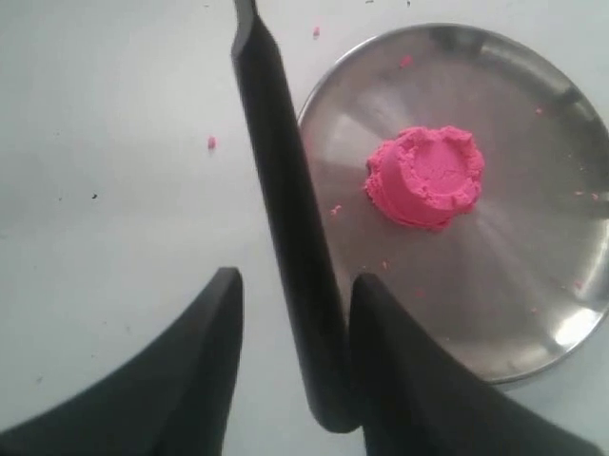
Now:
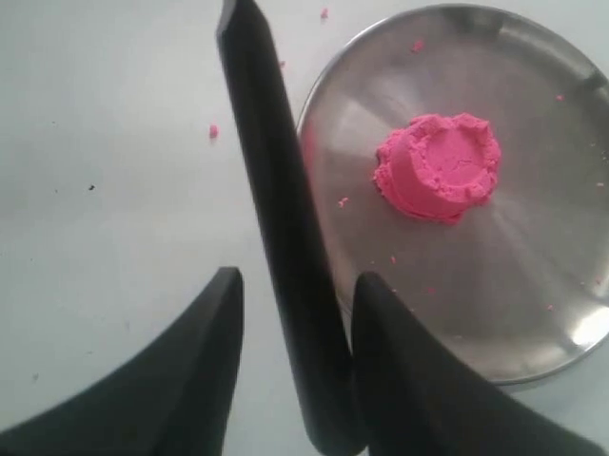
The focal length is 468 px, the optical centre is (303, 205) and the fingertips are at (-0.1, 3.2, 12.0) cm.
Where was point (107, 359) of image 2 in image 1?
[107, 362]
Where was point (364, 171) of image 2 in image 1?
[356, 180]
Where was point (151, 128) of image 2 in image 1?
[152, 139]
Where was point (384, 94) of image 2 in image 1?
[374, 108]
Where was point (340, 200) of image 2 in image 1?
[333, 208]
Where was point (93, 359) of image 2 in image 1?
[95, 362]
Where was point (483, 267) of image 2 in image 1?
[470, 271]
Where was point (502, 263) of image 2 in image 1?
[488, 268]
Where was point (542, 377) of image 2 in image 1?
[528, 376]
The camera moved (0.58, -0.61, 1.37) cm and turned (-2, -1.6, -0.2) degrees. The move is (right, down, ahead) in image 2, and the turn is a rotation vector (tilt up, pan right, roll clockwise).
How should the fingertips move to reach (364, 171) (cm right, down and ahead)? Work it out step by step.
Match in image 1: (356, 180)
Lens distortion: small
Without the rotation = (356, 180) rotated by (2, 1.6, 0.2) degrees = (370, 164)
Shift in y = 164 − 171 = -7 px, too small to triangulate
Estimated depth ≈ 33.9 cm
Right of the camera = (x − centre x) × depth ÷ focal length = (364 − 303) × 33.9 ÷ 468 = 4.4 cm
Down from the camera = (y − centre y) × depth ÷ focal length = (171 − 205) × 33.9 ÷ 468 = -2.5 cm
From the fingertips = (right, down, depth) − fingertips = (4.4, -2.5, 33.9) − (-0.1, 3.2, 12.0) = (4.5, -5.7, 21.9) cm
Between the fingers? no
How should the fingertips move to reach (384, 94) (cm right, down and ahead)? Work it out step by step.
Match in image 1: (374, 108)
Lens distortion: small
Without the rotation = (374, 108) rotated by (2, 1.6, 0.2) degrees = (388, 91)
Shift in x = 388 − 384 = 4 px, too small to triangulate
Estimated depth ≈ 35.6 cm
Right of the camera = (x − centre x) × depth ÷ focal length = (384 − 303) × 35.6 ÷ 468 = 6.2 cm
Down from the camera = (y − centre y) × depth ÷ focal length = (94 − 205) × 35.6 ÷ 468 = -8.4 cm
From the fingertips = (right, down, depth) − fingertips = (6.2, -8.4, 35.6) − (-0.1, 3.2, 12.0) = (6.3, -11.6, 23.6) cm
Between the fingers? no
